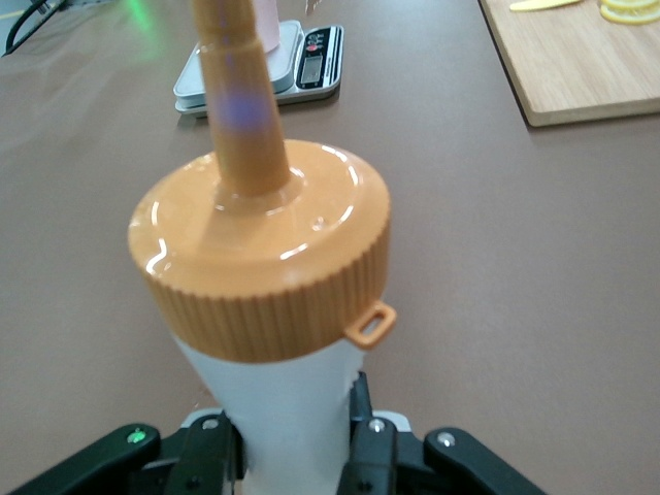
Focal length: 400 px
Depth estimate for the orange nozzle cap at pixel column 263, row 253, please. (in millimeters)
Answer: Looks like 67 millimeters.
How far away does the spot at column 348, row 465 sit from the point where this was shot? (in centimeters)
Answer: Close to 9.3 centimeters.
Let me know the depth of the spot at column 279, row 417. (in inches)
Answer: I'd estimate 3.6 inches.
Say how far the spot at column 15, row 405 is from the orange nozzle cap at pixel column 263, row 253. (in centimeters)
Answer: My estimate is 35.1 centimeters.
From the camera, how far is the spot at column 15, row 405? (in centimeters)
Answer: Roughly 30.3 centimeters.
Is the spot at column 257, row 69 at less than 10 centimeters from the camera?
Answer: yes
